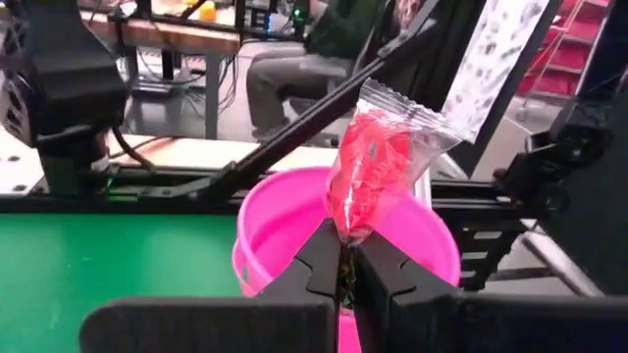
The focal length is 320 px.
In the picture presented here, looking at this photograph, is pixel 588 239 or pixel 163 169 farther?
pixel 588 239

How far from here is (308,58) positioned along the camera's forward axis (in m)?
1.700

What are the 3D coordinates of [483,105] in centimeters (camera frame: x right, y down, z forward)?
(120.6, -53.2, 227.8)

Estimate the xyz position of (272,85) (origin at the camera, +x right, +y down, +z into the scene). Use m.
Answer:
(-0.242, -0.516, 1.754)

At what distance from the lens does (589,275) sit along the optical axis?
4.773 feet

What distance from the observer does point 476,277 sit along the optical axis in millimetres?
518

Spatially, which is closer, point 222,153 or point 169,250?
point 169,250

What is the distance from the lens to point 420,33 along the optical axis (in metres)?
0.303

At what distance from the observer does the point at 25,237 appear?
0.293m

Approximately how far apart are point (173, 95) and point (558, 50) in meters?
3.859

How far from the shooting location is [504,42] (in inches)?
84.14

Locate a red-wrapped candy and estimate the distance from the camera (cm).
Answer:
(378, 168), 9.2 cm

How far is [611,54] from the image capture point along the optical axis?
40.8 cm

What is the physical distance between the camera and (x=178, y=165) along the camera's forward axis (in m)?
0.433

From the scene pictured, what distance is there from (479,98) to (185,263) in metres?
2.494

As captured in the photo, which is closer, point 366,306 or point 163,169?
point 366,306

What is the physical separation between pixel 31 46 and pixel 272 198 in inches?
8.64

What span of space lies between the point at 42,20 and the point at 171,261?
0.225m
